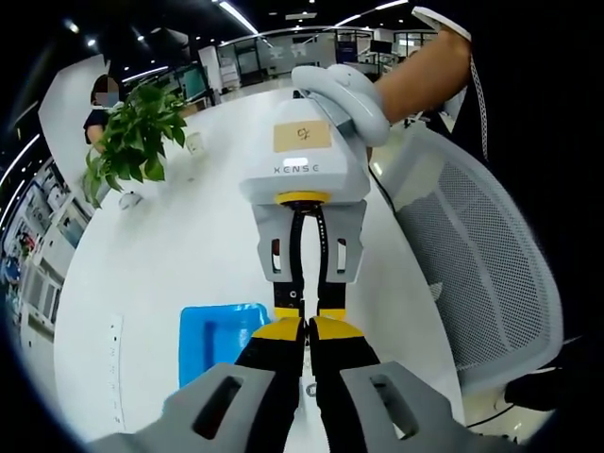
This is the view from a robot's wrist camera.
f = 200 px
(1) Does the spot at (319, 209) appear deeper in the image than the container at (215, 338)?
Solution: No
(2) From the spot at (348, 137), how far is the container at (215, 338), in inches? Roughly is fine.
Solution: 11
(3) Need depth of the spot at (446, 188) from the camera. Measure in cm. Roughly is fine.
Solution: 27
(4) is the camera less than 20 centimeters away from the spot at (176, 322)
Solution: No
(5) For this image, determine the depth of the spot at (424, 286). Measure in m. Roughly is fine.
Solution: 0.25
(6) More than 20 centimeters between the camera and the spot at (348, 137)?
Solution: No
